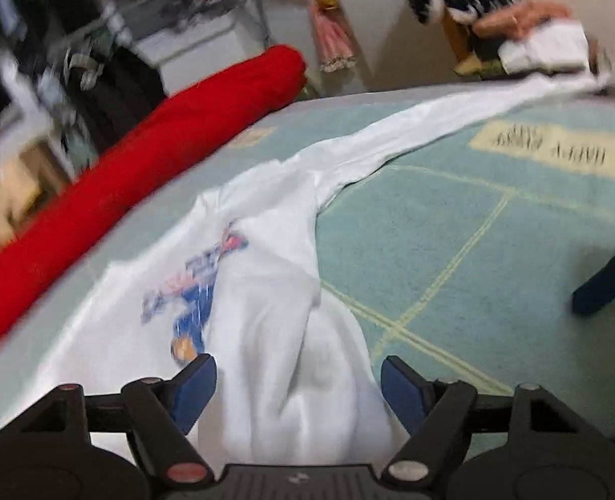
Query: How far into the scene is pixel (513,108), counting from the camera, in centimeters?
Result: about 39.5 centimeters
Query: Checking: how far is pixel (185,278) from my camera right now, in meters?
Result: about 0.363 meters
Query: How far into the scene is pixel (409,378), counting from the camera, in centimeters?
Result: about 12.0 centimeters
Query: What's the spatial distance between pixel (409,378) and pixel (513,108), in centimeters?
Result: about 41.5 centimeters
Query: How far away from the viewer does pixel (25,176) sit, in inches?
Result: about 54.9 inches
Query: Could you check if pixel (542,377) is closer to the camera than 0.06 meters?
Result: no
